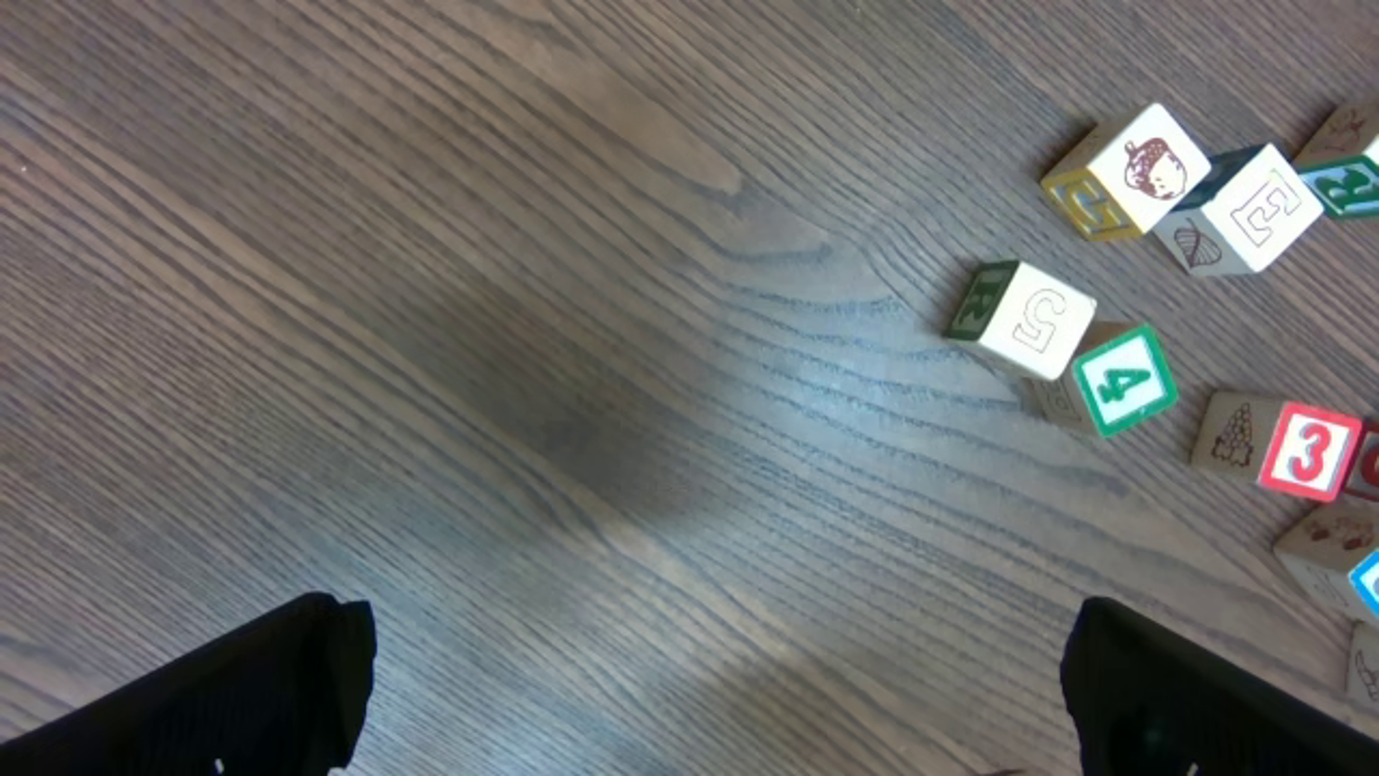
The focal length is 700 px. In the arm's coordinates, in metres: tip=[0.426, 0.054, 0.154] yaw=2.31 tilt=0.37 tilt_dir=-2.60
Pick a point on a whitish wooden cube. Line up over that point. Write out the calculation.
Whitish wooden cube: at (1136, 162)
Where the gripper would land: (655, 442)
Offset right in the picture: about 0.152 m
Offset up in the picture: about 0.096 m
Picture right, in the arm's axes = (cos(yaw), sin(yaw)) = (cos(2.31), sin(2.31)) = (-0.674, 0.739)
Picture up, in the arm's axes = (-sin(yaw), cos(yaw)) = (-0.739, -0.674)
Move = offset right * picture right + offset up * picture up = 0.152 * (-0.674, 0.739) + 0.096 * (-0.739, -0.674) = (-0.173, 0.048) m
Target = tip + move = (0.426, 0.054) + (-0.173, 0.048) = (0.253, 0.102) m
Distance to move = sqrt((-0.173)^2 + 0.048^2) = 0.180 m
Lined up already (within 0.02 m)? 0.180 >= 0.02, so no
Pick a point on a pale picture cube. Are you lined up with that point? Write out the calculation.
Pale picture cube: at (1022, 320)
Where the gripper would land: (655, 442)
Offset right in the picture: about 0.117 m
Offset up in the picture: about 0.045 m
Picture right, in the arm's axes = (cos(yaw), sin(yaw)) = (cos(2.31), sin(2.31)) = (-0.674, 0.739)
Picture up, in the arm's axes = (-sin(yaw), cos(yaw)) = (-0.739, -0.674)
Move = offset right * picture right + offset up * picture up = 0.117 * (-0.674, 0.739) + 0.045 * (-0.739, -0.674) = (-0.112, 0.056) m
Target = tip + move = (0.426, 0.054) + (-0.112, 0.056) = (0.314, 0.110) m
Distance to move = sqrt((-0.112)^2 + 0.056^2) = 0.125 m
Lined up (within 0.02 m)? 0.125 >= 0.02, so no
